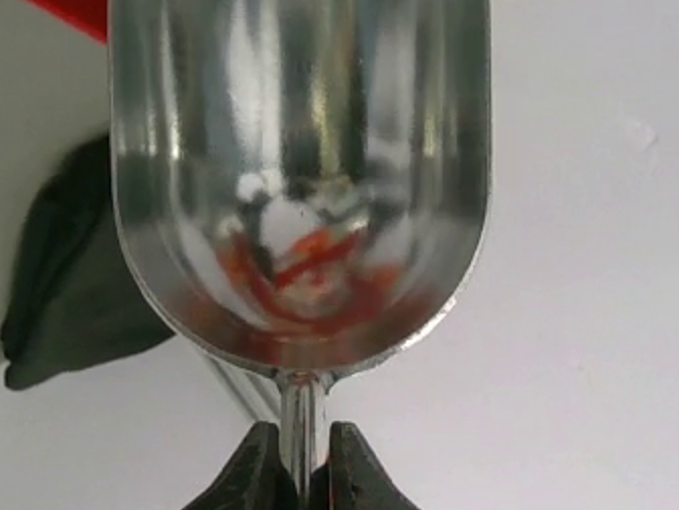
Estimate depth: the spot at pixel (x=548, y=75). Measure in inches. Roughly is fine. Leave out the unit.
19
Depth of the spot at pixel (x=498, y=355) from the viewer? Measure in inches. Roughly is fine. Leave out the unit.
22
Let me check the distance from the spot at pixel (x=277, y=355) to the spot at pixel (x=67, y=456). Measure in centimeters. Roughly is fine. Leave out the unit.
58
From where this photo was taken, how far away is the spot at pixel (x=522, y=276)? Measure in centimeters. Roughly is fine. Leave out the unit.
53
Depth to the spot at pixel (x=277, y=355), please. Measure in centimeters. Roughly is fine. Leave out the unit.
11
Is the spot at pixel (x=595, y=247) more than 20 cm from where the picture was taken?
Yep.
